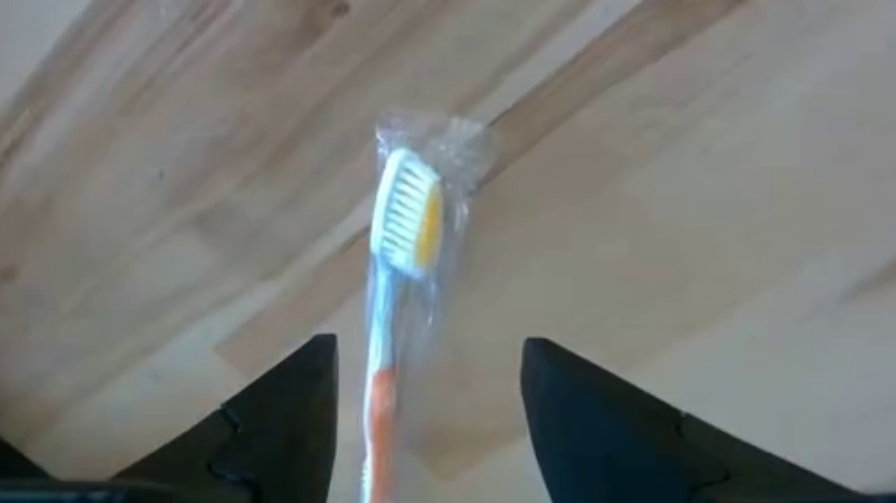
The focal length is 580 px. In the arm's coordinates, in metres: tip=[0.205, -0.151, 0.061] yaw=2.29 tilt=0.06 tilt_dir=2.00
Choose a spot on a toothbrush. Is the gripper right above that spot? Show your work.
Toothbrush: at (411, 199)
Going straight down, the gripper lands at: (399, 266)
Gap right in the picture ~ 0.002 m
Gap up in the picture ~ 0.019 m
Picture right, in the arm's axes = (cos(yaw), sin(yaw)) = (cos(2.29), sin(2.29)) = (-0.659, 0.752)
Picture up, in the arm's axes = (-sin(yaw), cos(yaw)) = (-0.752, -0.659)
Move = gap right * picture right + gap up * picture up = 0.002 * (-0.659, 0.752) + 0.019 * (-0.752, -0.659) = (-0.016, -0.011) m
New position = tip + move = (0.205, -0.151) + (-0.016, -0.011) = (0.189, -0.162) m
Length of the move = sqrt((-0.016)**2 + (-0.011)**2) = 0.019 m
Lined up (within 0.02 m)? 0.019 < 0.02, so yes
